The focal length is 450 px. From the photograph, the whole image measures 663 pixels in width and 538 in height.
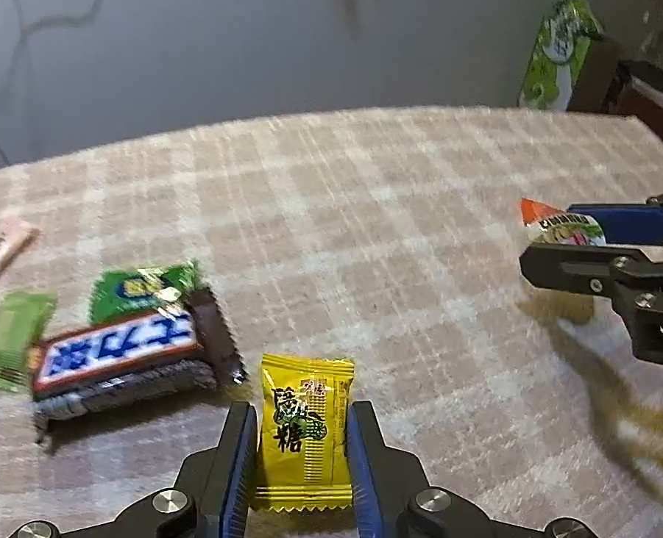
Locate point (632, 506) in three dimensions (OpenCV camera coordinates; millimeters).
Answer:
(117, 87, 126)

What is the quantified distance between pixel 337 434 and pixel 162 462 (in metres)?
0.058

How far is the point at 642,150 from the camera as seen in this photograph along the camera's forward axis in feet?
1.102

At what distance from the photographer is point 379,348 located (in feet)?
0.549

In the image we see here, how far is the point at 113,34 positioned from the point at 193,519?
643mm

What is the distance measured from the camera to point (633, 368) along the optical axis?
0.565ft

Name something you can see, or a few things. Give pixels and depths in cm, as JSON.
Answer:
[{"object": "yellow candy packet", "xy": [305, 432], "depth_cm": 11.6}, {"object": "dark chocolate bar", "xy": [134, 362], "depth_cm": 12.8}, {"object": "checked tablecloth", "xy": [384, 223], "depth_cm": 21.6}, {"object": "wrapped candy", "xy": [561, 230], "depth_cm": 17.1}]

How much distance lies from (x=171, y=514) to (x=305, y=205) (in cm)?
16.8

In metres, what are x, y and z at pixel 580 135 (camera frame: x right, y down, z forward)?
(0.209, -0.114, 0.326)

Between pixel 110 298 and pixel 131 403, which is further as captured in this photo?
pixel 110 298

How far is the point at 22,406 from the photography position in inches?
5.07

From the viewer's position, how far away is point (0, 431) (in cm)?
12.0

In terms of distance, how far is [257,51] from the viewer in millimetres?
626

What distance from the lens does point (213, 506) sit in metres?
0.075

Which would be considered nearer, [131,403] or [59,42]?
[131,403]

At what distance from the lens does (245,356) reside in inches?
6.20

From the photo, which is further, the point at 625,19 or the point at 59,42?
the point at 625,19

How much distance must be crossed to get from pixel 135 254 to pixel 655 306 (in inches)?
7.68
